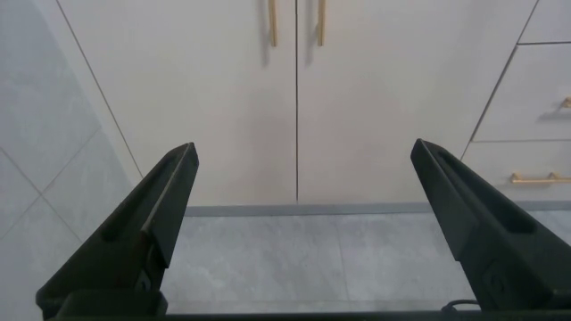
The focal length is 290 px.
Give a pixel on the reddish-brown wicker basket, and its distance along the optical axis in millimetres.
No reddish-brown wicker basket in this image

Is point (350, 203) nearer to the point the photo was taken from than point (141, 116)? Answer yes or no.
No

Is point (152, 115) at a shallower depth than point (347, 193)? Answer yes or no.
Yes

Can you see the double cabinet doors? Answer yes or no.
Yes

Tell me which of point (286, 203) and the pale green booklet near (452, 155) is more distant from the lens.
No pale green booklet in this image

